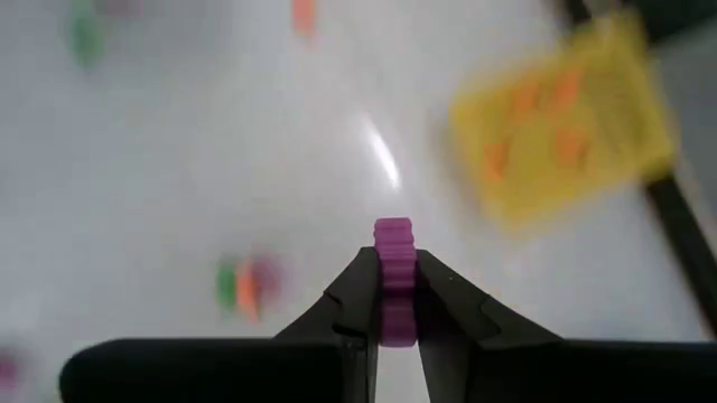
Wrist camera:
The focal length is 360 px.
Q1. How far is the spot at (366, 28) away from the spot at (62, 353) in centimeters?
A1. approximately 36 centimeters

Q2. How far is the spot at (133, 357) away from the spot at (17, 160) in centimeters?
A2. approximately 36 centimeters

Q3. How far is the spot at (87, 144) away from the spot at (459, 24) in centimeters?
A3. approximately 32 centimeters

Q4. Give the depth of the spot at (62, 353) relative to the camera. [centimeters]
A4. approximately 29 centimeters

Q5. Work out whether the spot at (133, 357) or the spot at (459, 24) is the more distant one.
A5. the spot at (459, 24)

Q6. Quick one: depth of the spot at (366, 28) in centimeters?
A6. approximately 29 centimeters

